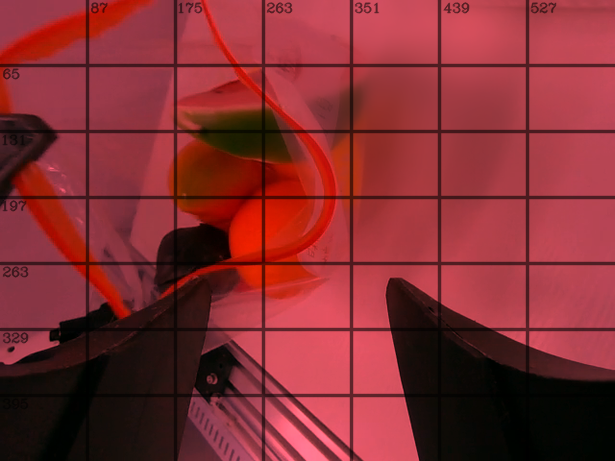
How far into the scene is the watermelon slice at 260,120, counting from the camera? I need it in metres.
0.180 m
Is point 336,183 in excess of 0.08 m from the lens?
yes
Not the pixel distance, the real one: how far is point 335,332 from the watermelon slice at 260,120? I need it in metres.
0.239 m
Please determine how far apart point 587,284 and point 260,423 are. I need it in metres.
0.343 m
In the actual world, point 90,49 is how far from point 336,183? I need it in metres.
0.585 m
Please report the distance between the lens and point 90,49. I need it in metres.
0.569 m
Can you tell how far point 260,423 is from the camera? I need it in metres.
0.416 m
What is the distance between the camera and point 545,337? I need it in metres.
0.249 m
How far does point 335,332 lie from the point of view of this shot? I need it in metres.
0.360 m
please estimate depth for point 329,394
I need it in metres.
0.359 m
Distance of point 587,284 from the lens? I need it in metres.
0.236 m
